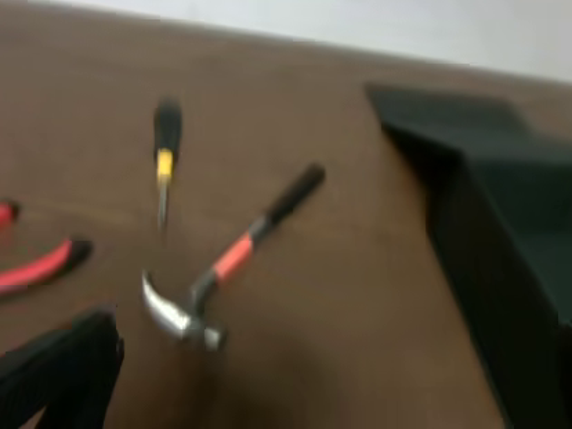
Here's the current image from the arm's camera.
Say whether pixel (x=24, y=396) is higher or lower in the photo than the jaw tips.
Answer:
In the photo, pixel (x=24, y=396) appears lower than the jaw tips.
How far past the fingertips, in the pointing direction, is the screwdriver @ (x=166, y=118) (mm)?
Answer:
313 mm.
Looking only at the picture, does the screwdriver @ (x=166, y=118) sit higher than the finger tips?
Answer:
Yes.
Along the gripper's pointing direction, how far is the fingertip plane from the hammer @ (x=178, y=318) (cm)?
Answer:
It's 12 cm.
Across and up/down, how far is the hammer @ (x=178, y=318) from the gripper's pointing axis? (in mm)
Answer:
Move 91 mm to the left and 109 mm down.
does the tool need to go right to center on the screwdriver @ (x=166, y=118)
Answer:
No
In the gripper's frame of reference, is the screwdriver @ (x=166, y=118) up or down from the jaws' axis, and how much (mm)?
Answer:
Move 54 mm down.
